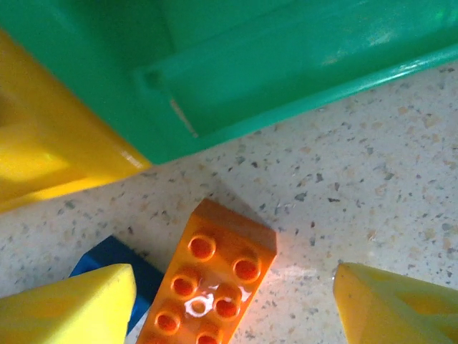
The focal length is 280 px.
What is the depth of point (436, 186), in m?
0.098
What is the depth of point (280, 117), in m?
0.069
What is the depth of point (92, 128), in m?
0.061
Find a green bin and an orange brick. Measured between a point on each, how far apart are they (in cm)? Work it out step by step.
Green bin: at (286, 64), depth: about 5.9 cm
Orange brick: at (215, 279), depth: about 9.5 cm
Gap in the image plane: about 6.1 cm
Depth gap = 9.5 - 5.9 = 3.6 cm
Straight-line distance = sqrt(gap in the image plane^2 + depth gap^2) = sqrt(6.1^2 + 3.6^2) = 7.1 cm
